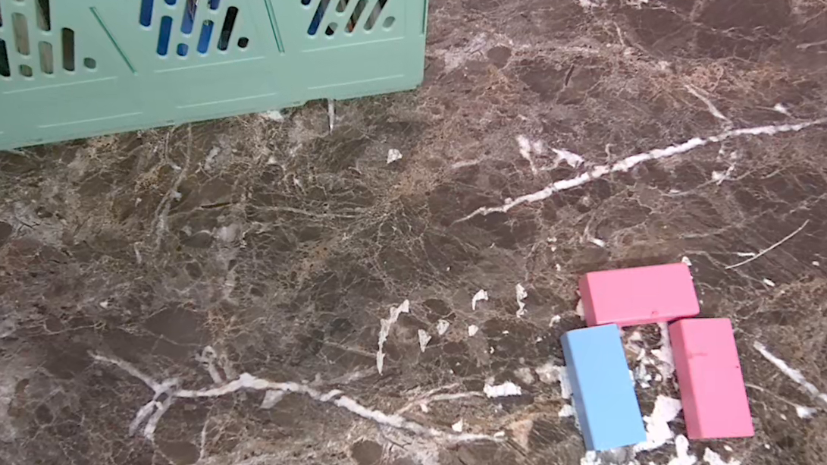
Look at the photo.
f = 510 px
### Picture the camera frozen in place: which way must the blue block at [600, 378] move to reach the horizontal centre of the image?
left

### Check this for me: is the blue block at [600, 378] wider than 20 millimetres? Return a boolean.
true

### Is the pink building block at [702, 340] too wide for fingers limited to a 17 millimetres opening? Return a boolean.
true

